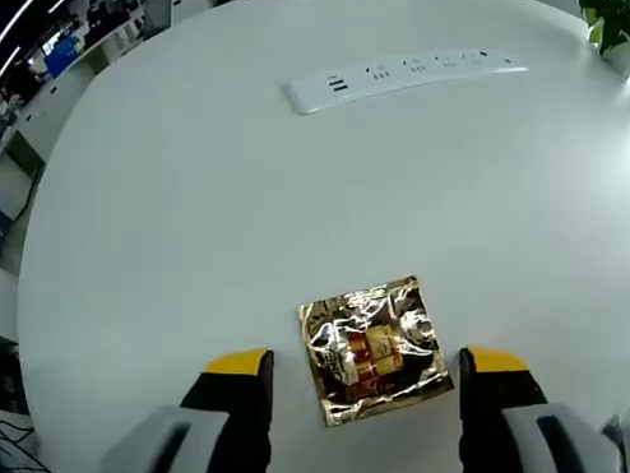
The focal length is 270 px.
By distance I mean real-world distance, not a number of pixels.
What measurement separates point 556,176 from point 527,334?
0.14 metres

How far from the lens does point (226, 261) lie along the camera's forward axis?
6.32 inches

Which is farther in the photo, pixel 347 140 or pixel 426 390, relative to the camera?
pixel 347 140

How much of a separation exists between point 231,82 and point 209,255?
0.20 metres

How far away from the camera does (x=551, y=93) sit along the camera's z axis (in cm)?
19.3

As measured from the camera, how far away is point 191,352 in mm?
139

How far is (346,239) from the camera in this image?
15.5 cm

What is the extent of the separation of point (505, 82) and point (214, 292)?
13.42 inches

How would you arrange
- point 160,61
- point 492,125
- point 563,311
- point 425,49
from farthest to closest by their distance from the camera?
point 160,61
point 425,49
point 492,125
point 563,311

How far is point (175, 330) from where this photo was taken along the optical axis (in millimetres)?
146

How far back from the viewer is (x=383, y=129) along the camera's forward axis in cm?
18.8

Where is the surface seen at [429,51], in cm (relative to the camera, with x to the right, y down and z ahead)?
(12.6, -21.7, 23.8)

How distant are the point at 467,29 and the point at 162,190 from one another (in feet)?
1.49

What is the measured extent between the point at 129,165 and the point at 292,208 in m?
0.20

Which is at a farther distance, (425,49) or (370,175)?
(425,49)

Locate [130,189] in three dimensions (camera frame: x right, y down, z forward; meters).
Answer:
(-0.175, -0.042, 0.207)

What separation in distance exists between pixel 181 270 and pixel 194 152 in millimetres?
106

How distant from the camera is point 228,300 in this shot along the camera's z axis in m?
0.15

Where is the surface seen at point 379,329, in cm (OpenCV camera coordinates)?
(3.2, 4.8, 13.0)

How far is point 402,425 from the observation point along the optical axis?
0.11m

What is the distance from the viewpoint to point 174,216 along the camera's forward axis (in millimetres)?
183

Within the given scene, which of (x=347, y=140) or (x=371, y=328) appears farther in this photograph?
(x=347, y=140)

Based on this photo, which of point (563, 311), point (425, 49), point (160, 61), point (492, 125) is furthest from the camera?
point (160, 61)
